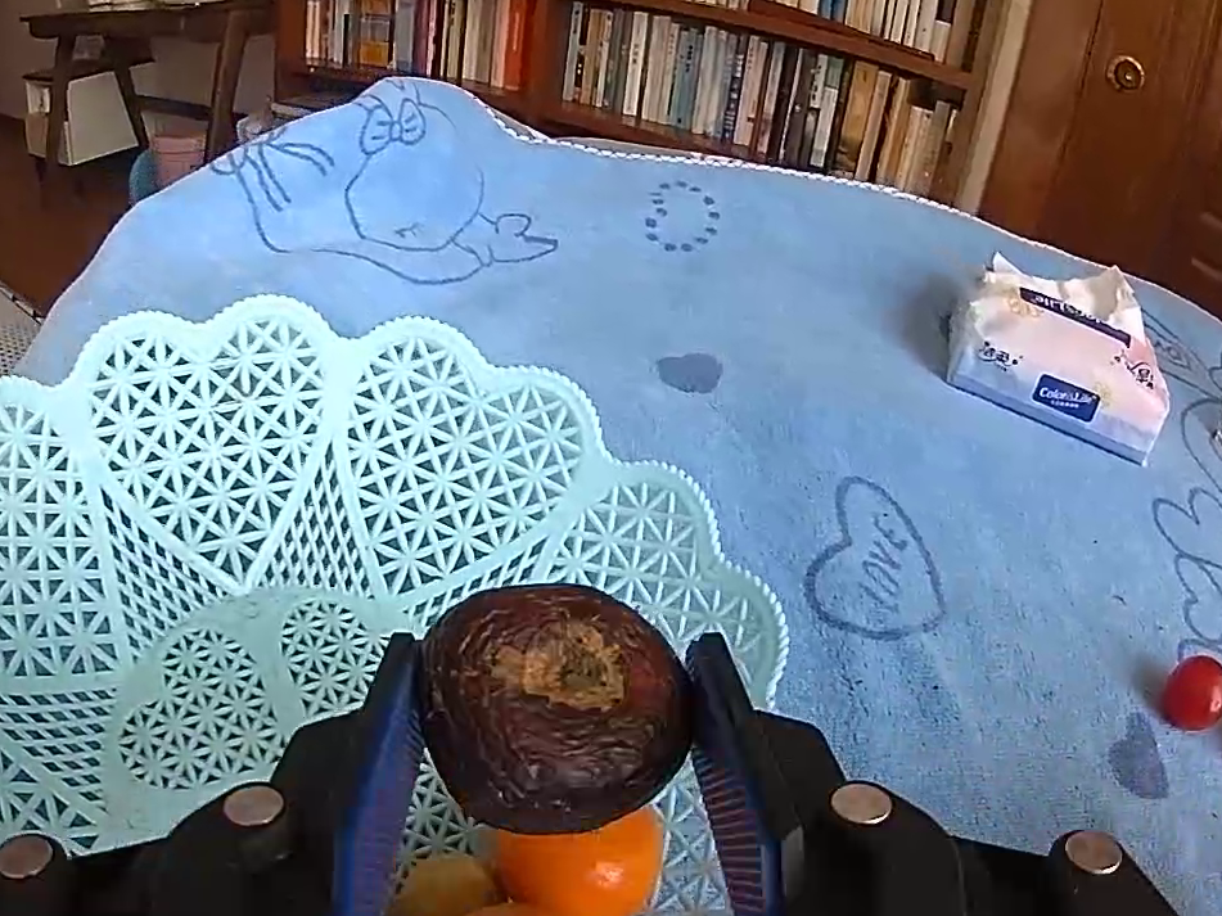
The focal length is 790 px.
### What's the dark brown round fruit at (557, 704)'s width?
3.7 cm

### the depth at the red tomato at (1199, 686)?
20.8 cm

### Guess how far the tissue pack at (1049, 351) is from the lens.
34.2 cm

